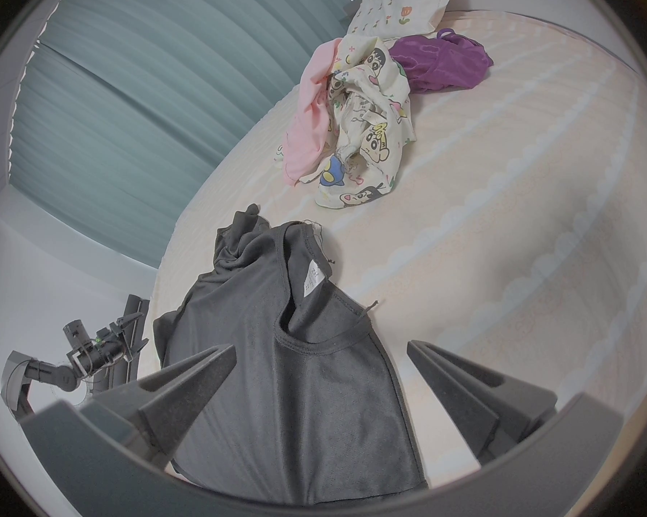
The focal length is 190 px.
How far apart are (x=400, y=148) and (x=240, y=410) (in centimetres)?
35.1

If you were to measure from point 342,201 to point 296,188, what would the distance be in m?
0.124

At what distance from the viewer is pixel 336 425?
0.405ft

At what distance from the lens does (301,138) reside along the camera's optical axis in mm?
253

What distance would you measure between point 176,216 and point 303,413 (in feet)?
7.009

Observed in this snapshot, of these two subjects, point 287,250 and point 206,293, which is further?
point 206,293

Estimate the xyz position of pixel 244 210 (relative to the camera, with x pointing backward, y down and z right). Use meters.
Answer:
(-0.392, -0.107, -0.176)

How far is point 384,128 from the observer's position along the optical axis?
0.523ft

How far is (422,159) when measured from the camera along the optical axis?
7.01 inches

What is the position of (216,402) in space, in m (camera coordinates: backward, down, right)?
(-0.207, 0.210, -0.152)

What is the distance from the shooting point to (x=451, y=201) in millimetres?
145

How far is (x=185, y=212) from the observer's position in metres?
1.139

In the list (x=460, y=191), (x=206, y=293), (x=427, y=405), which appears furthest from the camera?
(x=206, y=293)

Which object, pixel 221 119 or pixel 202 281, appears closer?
pixel 202 281

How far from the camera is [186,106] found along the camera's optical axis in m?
0.900

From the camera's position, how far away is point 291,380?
16.4cm

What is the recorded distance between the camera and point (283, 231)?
0.214 metres

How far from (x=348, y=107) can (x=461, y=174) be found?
0.509 feet

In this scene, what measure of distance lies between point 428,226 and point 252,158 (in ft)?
1.977

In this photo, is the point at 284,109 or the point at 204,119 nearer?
the point at 284,109

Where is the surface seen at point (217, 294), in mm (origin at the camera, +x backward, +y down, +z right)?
(-309, 66, -192)

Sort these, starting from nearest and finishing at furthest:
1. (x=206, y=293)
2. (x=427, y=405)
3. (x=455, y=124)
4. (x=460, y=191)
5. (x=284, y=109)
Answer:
(x=427, y=405) → (x=460, y=191) → (x=455, y=124) → (x=206, y=293) → (x=284, y=109)

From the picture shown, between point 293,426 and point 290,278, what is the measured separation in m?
0.152
